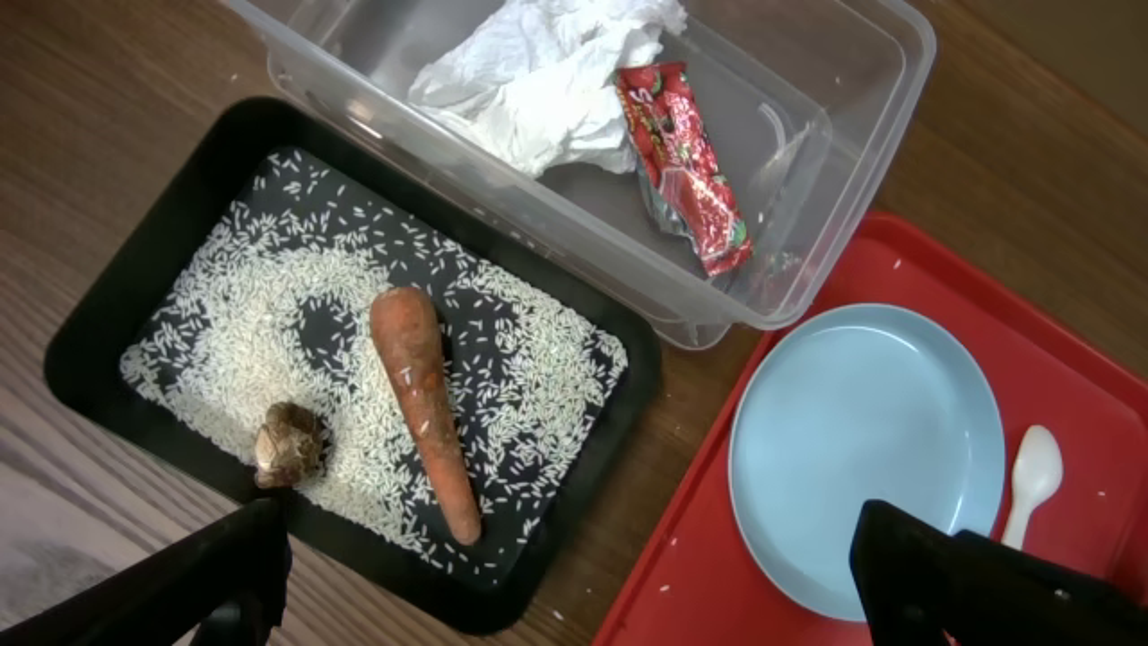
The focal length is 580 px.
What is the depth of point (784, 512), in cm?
35.3
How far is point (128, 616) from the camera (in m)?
0.062
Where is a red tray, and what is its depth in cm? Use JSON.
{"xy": [700, 598], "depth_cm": 34.4}
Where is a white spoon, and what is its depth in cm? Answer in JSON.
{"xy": [1037, 467], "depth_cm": 37.1}
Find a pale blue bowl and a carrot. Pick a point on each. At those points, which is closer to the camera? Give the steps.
Pale blue bowl: at (867, 422), depth ≈ 36.7 cm
Carrot: at (404, 323), depth ≈ 30.5 cm
Compare the depths: 30.5 < 36.7
Answer: carrot
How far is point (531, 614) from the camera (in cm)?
33.4
